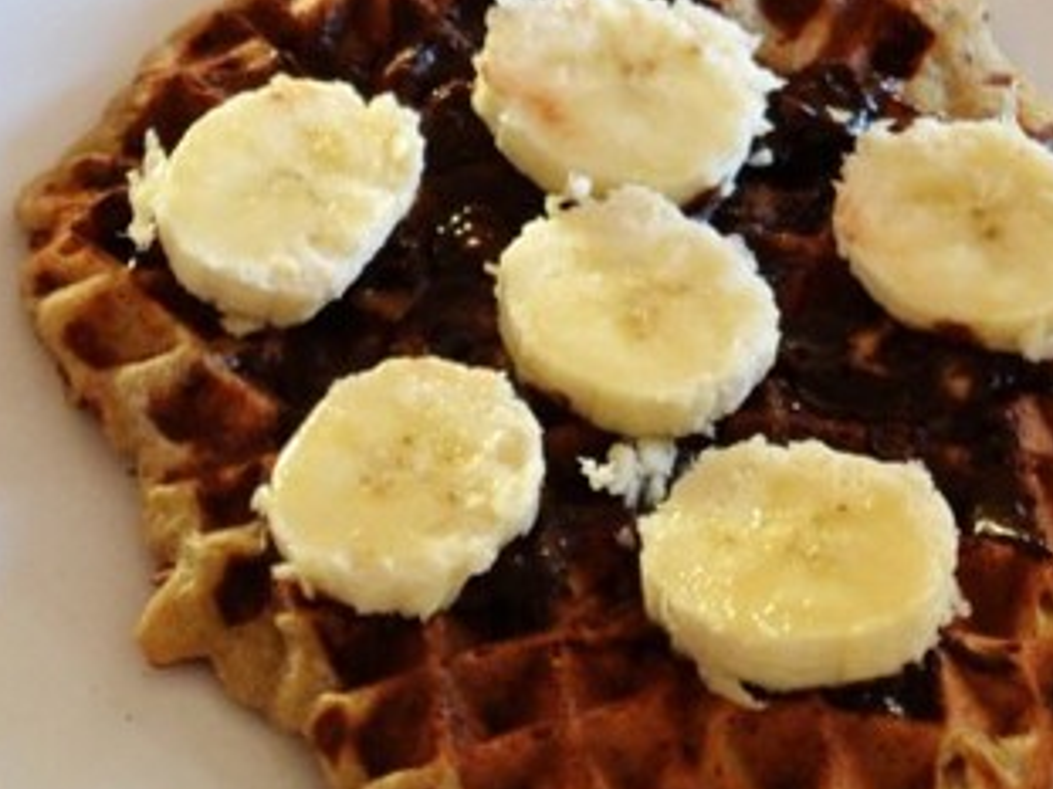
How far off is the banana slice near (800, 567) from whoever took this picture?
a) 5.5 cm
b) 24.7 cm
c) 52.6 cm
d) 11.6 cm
c)
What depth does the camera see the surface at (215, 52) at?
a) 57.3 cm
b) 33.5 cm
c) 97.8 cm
a)
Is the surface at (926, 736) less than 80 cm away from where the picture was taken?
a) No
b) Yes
b)
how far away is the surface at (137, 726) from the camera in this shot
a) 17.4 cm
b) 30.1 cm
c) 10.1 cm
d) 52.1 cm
d)
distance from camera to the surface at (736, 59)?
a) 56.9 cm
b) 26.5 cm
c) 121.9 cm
a)
